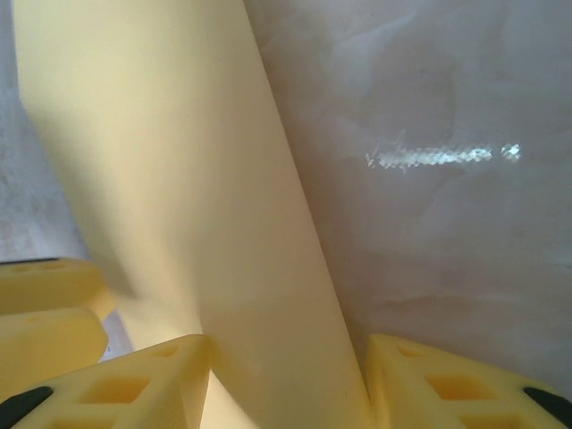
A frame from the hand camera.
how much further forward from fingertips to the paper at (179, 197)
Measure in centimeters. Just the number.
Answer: 2.1
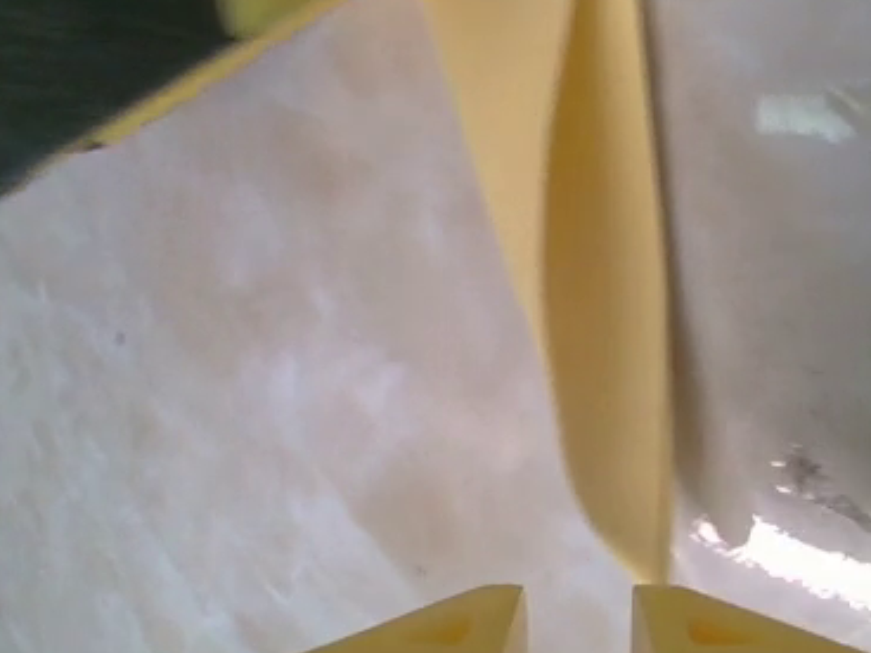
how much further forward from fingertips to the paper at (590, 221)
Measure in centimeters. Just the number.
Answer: 4.6
